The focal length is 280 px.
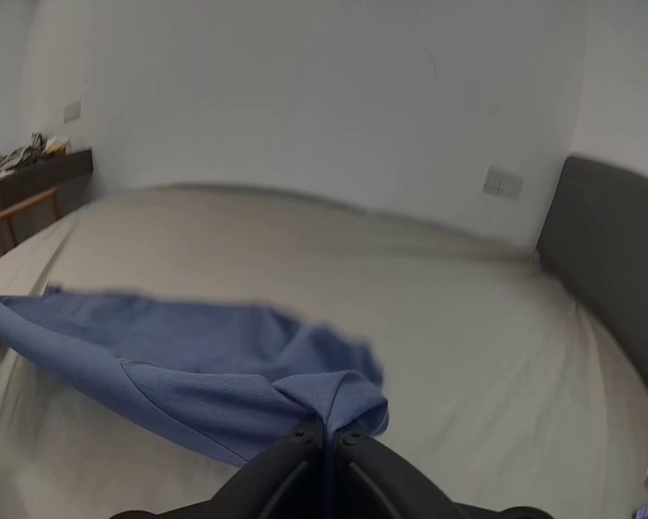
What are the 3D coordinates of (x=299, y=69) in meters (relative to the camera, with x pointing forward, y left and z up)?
(0.925, 0.094, 0.740)

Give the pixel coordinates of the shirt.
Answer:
(182, 364)

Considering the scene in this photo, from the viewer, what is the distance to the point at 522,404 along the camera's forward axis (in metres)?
0.314

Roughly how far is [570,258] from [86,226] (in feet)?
5.735

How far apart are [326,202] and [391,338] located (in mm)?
783

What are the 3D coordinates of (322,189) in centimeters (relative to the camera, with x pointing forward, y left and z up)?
(112.7, 0.6, 28.7)

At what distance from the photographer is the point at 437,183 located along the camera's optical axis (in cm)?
104.6

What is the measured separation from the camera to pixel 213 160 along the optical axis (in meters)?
1.120

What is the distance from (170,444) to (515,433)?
44.2 cm

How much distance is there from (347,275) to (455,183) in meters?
0.736

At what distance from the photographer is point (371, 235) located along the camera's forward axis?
842mm

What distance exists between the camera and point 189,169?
1.150 metres

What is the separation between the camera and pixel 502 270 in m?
0.780

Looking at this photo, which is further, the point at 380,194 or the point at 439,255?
the point at 380,194

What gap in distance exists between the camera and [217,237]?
704mm

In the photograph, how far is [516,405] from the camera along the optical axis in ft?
1.026

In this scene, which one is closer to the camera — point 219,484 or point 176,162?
point 219,484

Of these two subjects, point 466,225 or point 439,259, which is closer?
point 439,259
